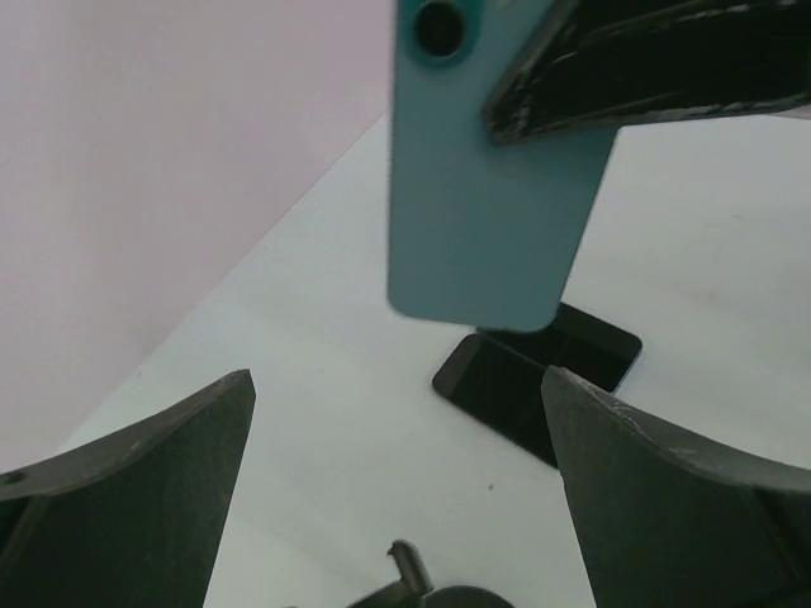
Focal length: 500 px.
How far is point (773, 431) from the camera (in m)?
0.371
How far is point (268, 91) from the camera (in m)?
0.629
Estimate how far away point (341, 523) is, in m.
0.428
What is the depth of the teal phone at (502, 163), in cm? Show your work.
Real size ≈ 6.8 cm
Opposite edges: (392, 160), (604, 167)
Apparent size = √((604 - 392)² + (167 - 160)²) = 212 px
Distance = focal length · real size / apparent size = 500 · 6.8 / 212 = 16.0 cm
